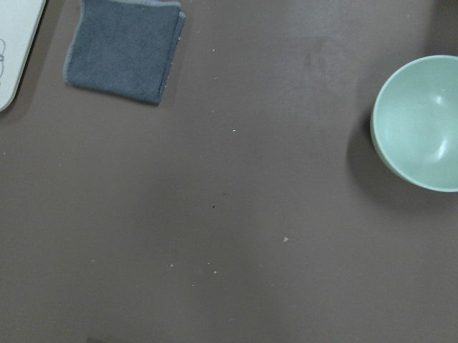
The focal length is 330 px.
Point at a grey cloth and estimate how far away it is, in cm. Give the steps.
Position in the image: (122, 50)
Edges: (75, 32), (173, 54)
Size in pixels = √((173 − 75)² + (54 − 32)²) = 100 px
Actual size ≈ 12.5 cm
Distance = focal length × actual size ÷ size in pixels = 330 × 12.5 ÷ 100 = 41.2 cm
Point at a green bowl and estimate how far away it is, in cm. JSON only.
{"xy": [413, 119], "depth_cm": 35.8}
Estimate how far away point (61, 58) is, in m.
0.41
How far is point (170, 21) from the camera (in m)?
0.39
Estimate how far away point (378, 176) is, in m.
0.37
